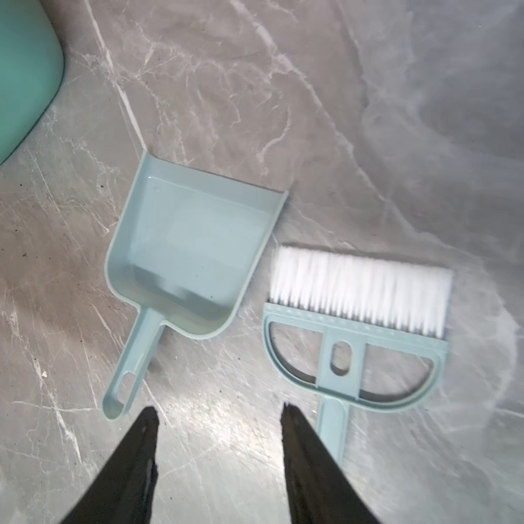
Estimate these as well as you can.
how far left or right do the fingers have to go to be in line with the light blue brush @ column 365, row 301
[millimeters]
right: 97mm
how far to the dustpan @ column 196, row 224 from the fingertips
[millimeters]
164mm
Determine if the end effector, advanced 200mm along its pointing direction, would still be short of the light blue brush @ column 365, row 301. Reply YES or NO.
NO
